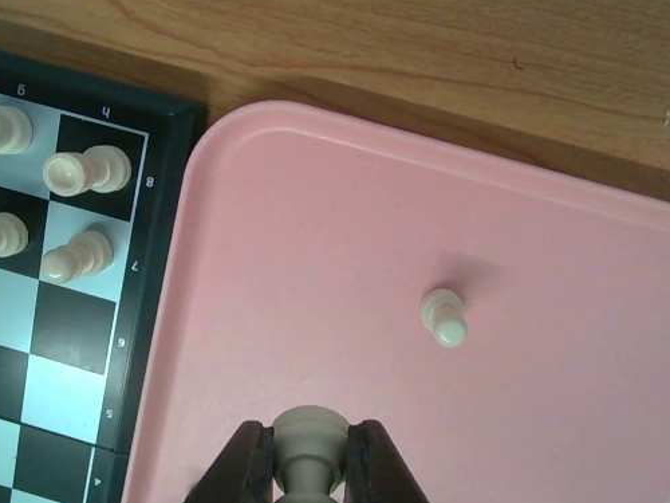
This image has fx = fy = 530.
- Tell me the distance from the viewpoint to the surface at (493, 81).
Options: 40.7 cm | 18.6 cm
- 18.6 cm
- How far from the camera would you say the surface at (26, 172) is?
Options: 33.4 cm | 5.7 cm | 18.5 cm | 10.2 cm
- 18.5 cm
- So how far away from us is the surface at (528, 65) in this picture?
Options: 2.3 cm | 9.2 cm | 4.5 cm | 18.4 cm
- 18.4 cm
